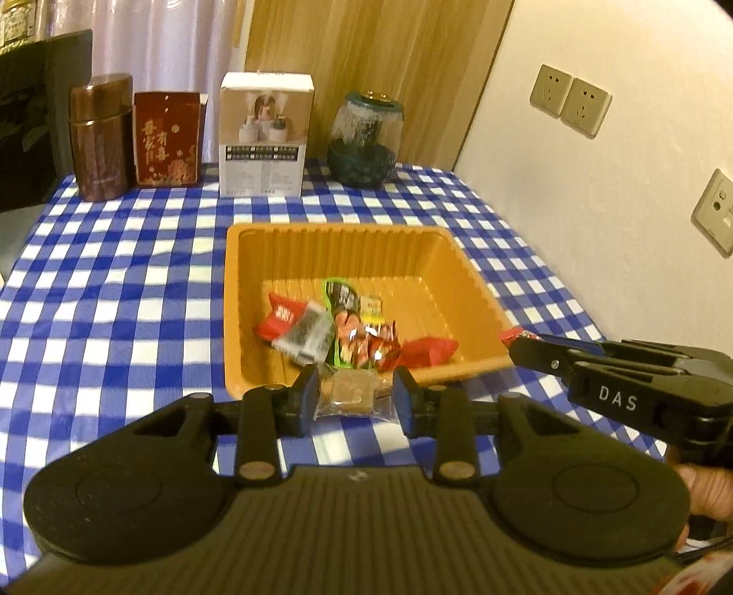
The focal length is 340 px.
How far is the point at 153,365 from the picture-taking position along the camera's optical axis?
0.27m

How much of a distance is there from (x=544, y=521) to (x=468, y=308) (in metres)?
0.34

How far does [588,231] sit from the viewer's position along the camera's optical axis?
1.538ft

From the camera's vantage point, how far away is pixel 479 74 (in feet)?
1.98

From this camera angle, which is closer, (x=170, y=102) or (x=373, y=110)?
(x=170, y=102)

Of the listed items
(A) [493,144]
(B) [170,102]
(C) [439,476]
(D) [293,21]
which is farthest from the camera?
(A) [493,144]

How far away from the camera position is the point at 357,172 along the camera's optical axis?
1.861ft

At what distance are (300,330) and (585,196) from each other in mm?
501

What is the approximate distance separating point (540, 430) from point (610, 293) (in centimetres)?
50.8

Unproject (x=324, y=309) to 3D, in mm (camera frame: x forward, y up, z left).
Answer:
(345, -20, 33)

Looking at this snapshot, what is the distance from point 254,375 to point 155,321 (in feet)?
0.45

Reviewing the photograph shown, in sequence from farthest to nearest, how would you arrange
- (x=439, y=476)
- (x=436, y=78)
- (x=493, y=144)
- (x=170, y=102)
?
(x=493, y=144) > (x=436, y=78) > (x=170, y=102) > (x=439, y=476)

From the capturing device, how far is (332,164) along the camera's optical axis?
57.6 centimetres

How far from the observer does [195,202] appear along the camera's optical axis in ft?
1.54

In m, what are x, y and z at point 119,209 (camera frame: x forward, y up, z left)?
(0.415, 0.120, 0.359)

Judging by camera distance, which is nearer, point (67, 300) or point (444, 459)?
point (444, 459)

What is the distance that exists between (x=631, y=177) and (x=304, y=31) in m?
0.58

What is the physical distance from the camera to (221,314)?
33.8cm

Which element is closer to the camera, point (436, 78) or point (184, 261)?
point (184, 261)

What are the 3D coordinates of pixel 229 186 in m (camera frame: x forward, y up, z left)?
(0.489, 0.159, 0.199)

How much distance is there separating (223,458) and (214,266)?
232mm

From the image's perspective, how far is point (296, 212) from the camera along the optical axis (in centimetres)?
50.2

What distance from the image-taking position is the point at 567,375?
0.15m
